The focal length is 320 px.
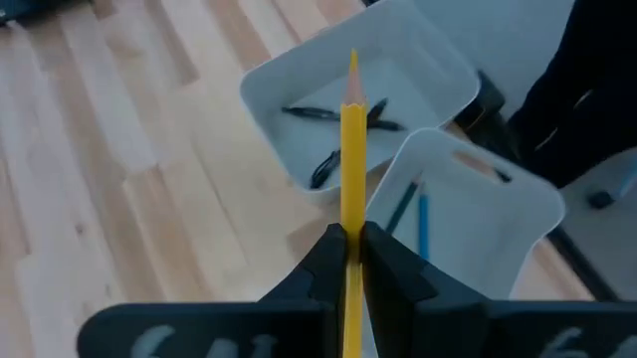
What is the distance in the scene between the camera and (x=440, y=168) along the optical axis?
34.8 cm

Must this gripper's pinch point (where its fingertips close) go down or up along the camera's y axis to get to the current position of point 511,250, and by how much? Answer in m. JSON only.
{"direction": "down", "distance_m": 0.048}

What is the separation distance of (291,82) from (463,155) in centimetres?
20.2

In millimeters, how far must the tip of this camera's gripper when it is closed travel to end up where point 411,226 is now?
238

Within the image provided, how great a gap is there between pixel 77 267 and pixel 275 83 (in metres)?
0.277

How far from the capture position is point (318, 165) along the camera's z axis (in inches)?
13.83

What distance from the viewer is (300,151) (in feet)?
1.170

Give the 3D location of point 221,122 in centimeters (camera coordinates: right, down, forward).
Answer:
(-11.5, -6.9, 37.1)

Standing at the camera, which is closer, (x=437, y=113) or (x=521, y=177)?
(x=521, y=177)

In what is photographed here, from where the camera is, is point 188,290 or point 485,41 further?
point 485,41

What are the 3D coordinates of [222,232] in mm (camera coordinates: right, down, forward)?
(-103, 51, 335)

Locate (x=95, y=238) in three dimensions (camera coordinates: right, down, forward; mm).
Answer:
(-238, 58, 336)

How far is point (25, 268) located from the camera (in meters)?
0.328

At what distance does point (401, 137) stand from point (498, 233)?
140 mm

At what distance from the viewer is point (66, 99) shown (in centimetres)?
38.5

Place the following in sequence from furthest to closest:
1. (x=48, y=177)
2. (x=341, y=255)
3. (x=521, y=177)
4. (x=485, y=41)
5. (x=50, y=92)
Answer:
1. (x=485, y=41)
2. (x=50, y=92)
3. (x=48, y=177)
4. (x=521, y=177)
5. (x=341, y=255)

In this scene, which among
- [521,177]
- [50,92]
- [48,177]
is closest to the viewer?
[521,177]

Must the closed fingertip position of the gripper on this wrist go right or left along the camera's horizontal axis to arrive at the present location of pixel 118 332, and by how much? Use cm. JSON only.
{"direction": "left", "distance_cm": 3.3}

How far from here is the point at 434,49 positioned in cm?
32.0

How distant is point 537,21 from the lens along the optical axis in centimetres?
142.3

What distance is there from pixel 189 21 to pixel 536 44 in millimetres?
1531

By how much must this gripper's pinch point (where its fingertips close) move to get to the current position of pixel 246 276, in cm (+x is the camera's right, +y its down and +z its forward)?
(-8.5, 7.5, 21.2)

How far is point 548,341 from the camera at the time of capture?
0.119ft

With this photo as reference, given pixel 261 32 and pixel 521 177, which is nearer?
pixel 521 177

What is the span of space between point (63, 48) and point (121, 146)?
0.170 metres

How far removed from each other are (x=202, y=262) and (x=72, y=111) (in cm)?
24.7

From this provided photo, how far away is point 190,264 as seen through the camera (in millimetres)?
327
